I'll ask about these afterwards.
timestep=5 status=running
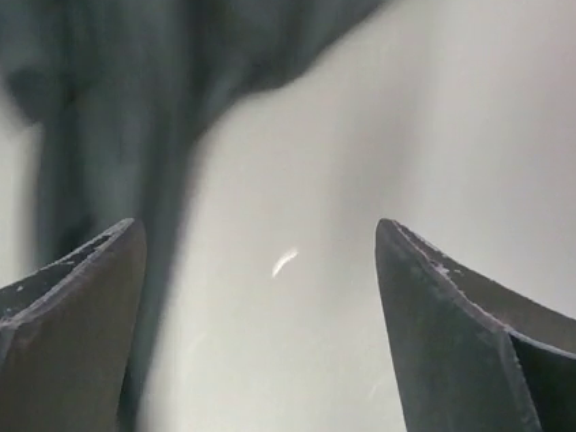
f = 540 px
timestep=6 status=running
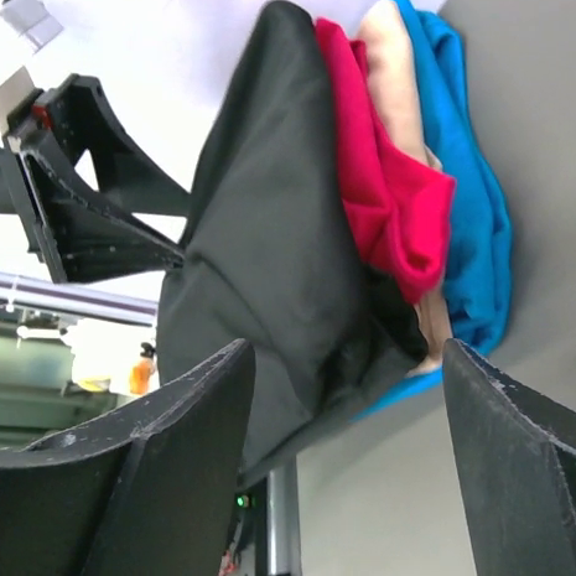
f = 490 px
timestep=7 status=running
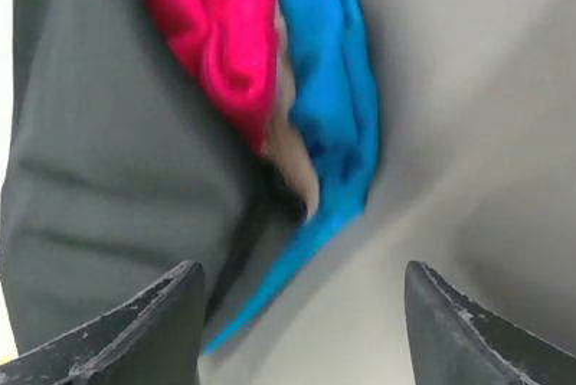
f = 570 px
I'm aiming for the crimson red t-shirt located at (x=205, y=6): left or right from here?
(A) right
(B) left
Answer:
B
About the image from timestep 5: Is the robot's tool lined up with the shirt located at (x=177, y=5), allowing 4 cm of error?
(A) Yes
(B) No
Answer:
B
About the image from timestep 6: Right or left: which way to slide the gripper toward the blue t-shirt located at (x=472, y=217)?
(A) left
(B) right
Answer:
B
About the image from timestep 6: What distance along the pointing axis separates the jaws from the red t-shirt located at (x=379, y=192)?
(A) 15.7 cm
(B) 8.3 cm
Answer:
B
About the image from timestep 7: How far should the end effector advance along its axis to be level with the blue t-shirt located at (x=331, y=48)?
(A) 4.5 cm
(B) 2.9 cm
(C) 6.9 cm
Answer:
C
